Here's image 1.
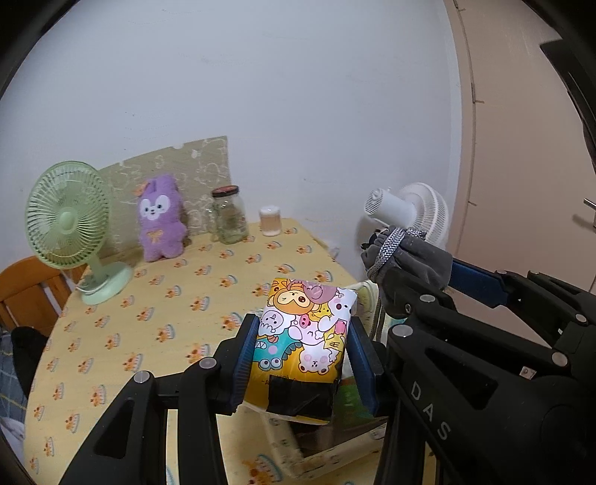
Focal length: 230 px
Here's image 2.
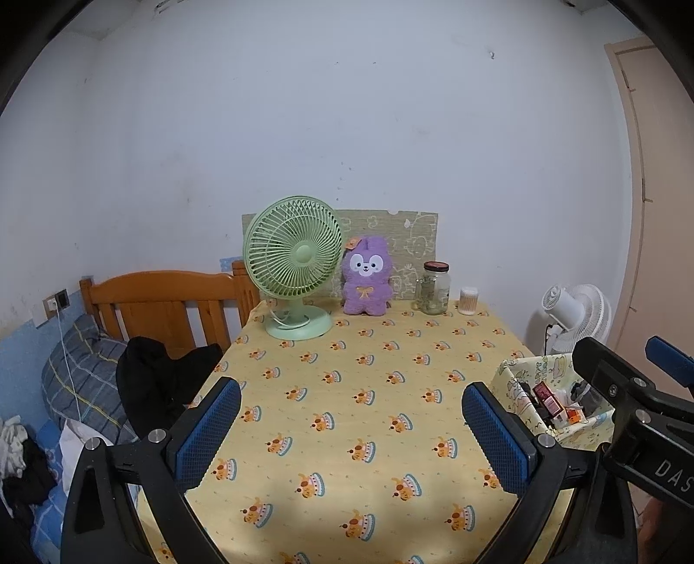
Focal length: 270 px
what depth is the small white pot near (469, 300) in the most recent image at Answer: The depth is 71.9 centimetres.
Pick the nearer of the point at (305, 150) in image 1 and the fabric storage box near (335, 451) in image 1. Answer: That would be the fabric storage box near (335, 451) in image 1.
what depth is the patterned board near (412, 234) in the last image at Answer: I'd say 77.0 centimetres.
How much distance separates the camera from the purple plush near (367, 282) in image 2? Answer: 71.2 centimetres from the camera.
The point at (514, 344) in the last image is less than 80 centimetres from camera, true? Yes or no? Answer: Yes
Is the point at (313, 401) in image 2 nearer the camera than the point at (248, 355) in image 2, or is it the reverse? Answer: That's the point at (313, 401) in image 2.
